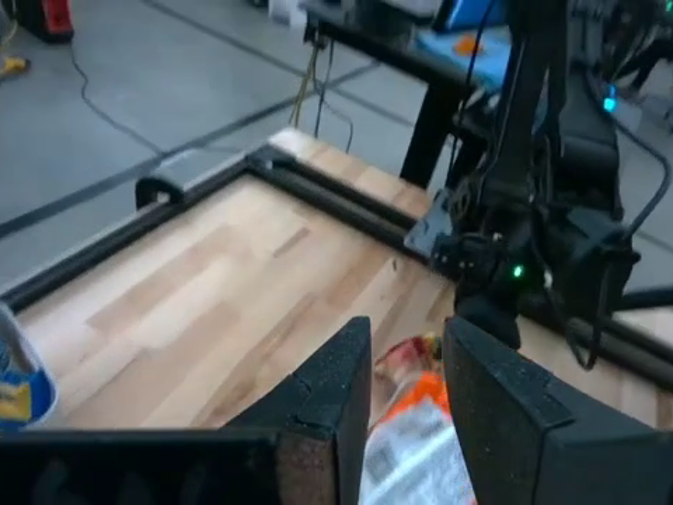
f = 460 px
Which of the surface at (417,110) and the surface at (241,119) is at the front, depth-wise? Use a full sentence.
Comparing how far the surface at (417,110) and the surface at (241,119) are from the camera, the nearer is the surface at (241,119).

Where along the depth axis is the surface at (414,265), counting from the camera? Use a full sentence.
From where the picture was taken, the surface at (414,265) is about 65.9 cm away.

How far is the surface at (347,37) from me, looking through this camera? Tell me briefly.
The depth of the surface at (347,37) is 104.1 cm.

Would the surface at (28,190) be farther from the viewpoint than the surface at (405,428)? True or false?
True

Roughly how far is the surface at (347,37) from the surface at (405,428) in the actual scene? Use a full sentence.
distance from the surface at (347,37) to the surface at (405,428) is roughly 92.1 cm

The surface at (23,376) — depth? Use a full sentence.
In camera coordinates, the surface at (23,376) has a depth of 37.4 cm.

